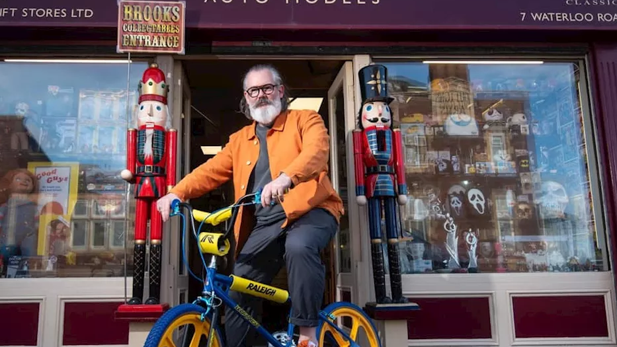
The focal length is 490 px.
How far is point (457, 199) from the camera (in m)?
4.39
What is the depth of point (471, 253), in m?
4.25
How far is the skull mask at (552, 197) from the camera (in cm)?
435.5
